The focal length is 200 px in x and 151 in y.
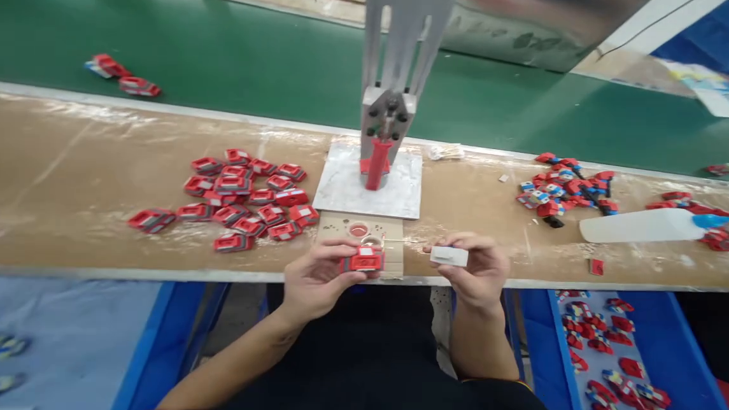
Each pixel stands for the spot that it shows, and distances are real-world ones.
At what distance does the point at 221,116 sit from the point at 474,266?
2.049ft

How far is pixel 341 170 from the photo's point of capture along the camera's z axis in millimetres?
409

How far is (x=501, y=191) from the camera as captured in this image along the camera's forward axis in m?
0.428

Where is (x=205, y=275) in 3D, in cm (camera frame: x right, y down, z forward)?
(-24.6, 14.7, 35.0)

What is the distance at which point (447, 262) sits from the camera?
187mm

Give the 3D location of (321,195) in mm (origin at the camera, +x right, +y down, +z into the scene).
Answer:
(-79, -23, 389)

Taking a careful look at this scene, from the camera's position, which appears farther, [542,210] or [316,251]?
[542,210]

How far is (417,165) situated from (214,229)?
0.403 m

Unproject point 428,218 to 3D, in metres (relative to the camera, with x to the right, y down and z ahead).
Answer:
(0.130, 0.035, 0.394)

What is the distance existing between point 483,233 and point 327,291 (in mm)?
339

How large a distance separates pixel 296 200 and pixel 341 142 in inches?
7.67

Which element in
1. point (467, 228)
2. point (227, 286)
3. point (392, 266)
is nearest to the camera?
point (392, 266)

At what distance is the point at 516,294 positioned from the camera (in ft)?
1.707

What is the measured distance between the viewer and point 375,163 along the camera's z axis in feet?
0.786

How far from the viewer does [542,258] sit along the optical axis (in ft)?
1.213

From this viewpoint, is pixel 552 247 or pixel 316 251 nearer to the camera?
pixel 316 251

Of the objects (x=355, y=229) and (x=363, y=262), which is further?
(x=355, y=229)

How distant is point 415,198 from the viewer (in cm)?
38.8

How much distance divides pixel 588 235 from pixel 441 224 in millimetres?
364

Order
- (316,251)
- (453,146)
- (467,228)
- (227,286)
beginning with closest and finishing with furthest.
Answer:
(316,251) → (467,228) → (453,146) → (227,286)

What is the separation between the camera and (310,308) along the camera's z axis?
0.219m

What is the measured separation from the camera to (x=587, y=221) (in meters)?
0.391

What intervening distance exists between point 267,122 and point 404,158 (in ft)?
1.032
